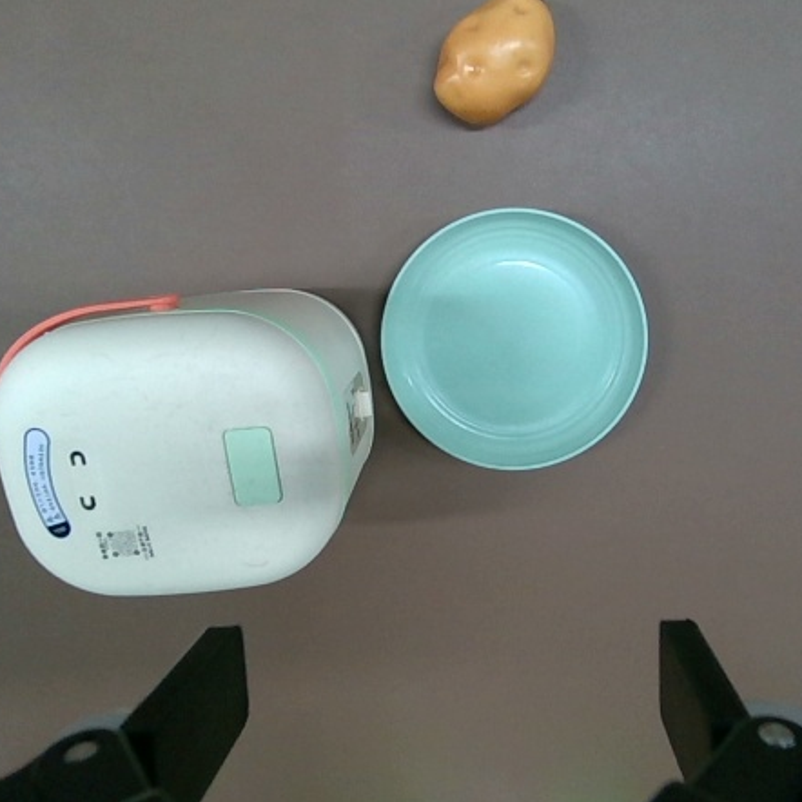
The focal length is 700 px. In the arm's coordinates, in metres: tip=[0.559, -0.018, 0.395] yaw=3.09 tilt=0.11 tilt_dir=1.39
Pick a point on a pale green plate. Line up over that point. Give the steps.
Pale green plate: at (512, 338)
Where the gripper would land: (499, 323)
Error right in the image ≈ 0.011 m
Error up in the image ≈ -0.011 m
Image right, in the arm's axes = (cos(yaw), sin(yaw)) = (cos(3.09), sin(3.09)) = (-0.999, 0.052)
Image up, in the arm's axes = (-sin(yaw), cos(yaw)) = (-0.052, -0.999)
Move = error right · image right + error up · image up = 0.011 · (-0.999, 0.052) + (-0.011) · (-0.052, -0.999) = (-0.010, 0.012) m
New position = tip + move = (0.559, -0.018) + (-0.010, 0.012) = (0.549, -0.006) m
Length of the move = √((-0.010)² + 0.012²) = 0.016 m
Lined up before the move (within 0.02 m)? 0.016 < 0.02, so yes
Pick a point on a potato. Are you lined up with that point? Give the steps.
Potato: at (498, 58)
Where the gripper would land: (499, 323)
Error right in the image ≈ 0.005 m
Error up in the image ≈ 0.181 m
Image right, in the arm's axes = (cos(yaw), sin(yaw)) = (cos(3.09), sin(3.09)) = (-0.999, 0.052)
Image up, in the arm's axes = (-sin(yaw), cos(yaw)) = (-0.052, -0.999)
Move = error right · image right + error up · image up = 0.005 · (-0.999, 0.052) + 0.181 · (-0.052, -0.999) = (-0.014, -0.181) m
New position = tip + move = (0.559, -0.018) + (-0.014, -0.181) = (0.545, -0.199) m
Length of the move = √((-0.014)² + (-0.181)²) = 0.182 m
Lined up (within 0.02 m)? 0.182 ≥ 0.02, so no
